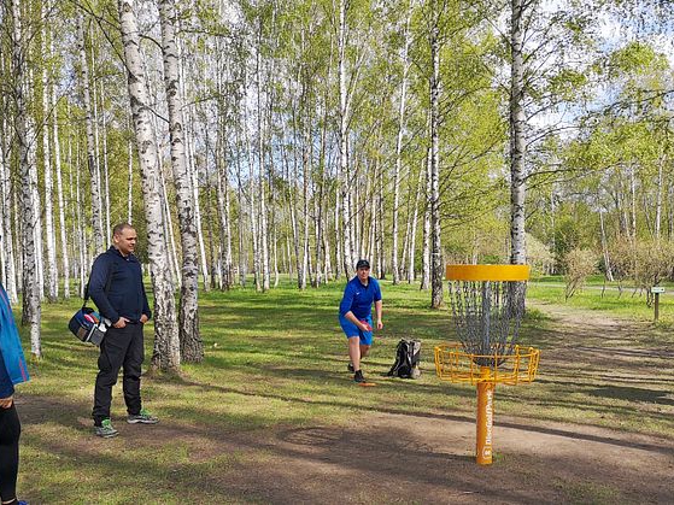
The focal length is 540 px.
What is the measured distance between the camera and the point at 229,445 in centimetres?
536

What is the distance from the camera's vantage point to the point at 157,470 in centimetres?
468

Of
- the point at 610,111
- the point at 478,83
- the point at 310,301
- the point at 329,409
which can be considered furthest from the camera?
the point at 310,301

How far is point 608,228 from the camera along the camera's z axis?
180ft

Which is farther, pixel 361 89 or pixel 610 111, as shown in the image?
pixel 361 89

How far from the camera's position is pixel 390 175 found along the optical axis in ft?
131

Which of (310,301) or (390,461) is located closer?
(390,461)

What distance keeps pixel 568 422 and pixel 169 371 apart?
561 centimetres

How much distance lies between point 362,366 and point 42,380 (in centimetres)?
491

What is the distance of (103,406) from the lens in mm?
5603

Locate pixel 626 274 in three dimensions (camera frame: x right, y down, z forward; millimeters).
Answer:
(13294, 998, 24345)

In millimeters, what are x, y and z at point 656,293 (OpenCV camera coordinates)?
(8809, 1130, 14583)

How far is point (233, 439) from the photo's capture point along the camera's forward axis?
5544mm

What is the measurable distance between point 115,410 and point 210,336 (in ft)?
21.5

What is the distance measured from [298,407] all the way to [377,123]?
1105 inches

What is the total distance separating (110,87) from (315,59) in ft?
32.5

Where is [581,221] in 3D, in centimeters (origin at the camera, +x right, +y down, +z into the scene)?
(2755, -352, 5982)

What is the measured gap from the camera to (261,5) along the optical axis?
26.2 meters

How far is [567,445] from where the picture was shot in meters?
5.23

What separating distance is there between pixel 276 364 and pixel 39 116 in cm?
1661

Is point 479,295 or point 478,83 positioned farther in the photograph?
point 478,83

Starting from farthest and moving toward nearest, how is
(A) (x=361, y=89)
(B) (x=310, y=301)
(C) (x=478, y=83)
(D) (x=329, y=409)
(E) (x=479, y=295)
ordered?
(A) (x=361, y=89)
(B) (x=310, y=301)
(C) (x=478, y=83)
(D) (x=329, y=409)
(E) (x=479, y=295)

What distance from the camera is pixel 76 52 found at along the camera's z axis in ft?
65.6
